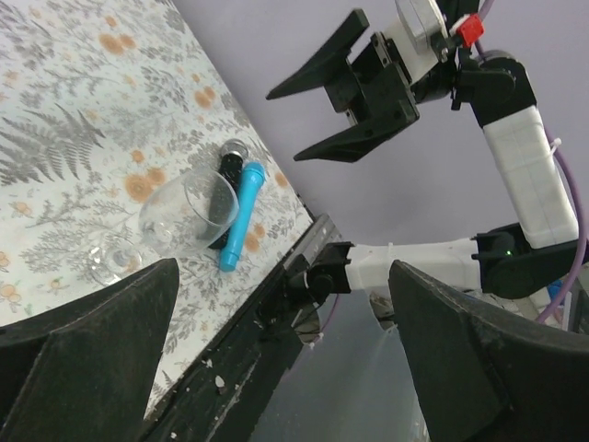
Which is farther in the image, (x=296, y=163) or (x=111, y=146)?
(x=296, y=163)

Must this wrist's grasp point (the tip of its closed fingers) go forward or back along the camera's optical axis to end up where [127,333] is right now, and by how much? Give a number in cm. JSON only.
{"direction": "back", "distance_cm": 4.7}

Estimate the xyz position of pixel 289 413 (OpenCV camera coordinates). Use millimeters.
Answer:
(3, 300, 568)

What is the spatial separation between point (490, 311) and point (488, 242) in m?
0.48

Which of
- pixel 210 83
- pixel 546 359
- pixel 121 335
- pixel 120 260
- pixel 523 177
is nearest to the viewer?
pixel 546 359

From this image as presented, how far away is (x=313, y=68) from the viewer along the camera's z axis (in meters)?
0.37

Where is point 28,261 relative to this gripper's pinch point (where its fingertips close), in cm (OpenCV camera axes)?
(-27.2, 2.1, 22.7)

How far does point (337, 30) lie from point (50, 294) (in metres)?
0.40

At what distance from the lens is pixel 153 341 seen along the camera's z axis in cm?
12.2

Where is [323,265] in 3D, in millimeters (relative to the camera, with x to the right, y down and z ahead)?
(59, 67, 588)

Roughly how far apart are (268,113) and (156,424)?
0.66 m

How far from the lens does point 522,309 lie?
0.49m

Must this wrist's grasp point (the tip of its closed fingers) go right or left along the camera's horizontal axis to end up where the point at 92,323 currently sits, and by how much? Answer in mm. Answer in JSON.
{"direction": "left", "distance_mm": 44}

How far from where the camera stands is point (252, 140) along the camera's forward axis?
0.80m

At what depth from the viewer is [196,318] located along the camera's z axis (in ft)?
1.66

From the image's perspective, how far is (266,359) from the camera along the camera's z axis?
57.6 cm

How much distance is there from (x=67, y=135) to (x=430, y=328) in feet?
1.67

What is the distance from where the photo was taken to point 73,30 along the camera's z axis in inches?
21.28

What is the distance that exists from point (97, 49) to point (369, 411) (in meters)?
0.82

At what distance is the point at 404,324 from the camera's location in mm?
132

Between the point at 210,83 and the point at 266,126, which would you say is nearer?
the point at 210,83

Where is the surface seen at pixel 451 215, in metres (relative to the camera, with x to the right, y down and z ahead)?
(0.359, -0.018, 0.787)

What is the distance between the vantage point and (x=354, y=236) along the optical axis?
91.6cm

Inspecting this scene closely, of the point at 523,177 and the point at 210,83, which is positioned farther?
the point at 210,83

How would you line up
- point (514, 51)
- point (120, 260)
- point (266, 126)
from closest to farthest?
point (120, 260)
point (514, 51)
point (266, 126)

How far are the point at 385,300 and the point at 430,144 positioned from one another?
406 millimetres

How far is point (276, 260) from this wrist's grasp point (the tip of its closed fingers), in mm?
551
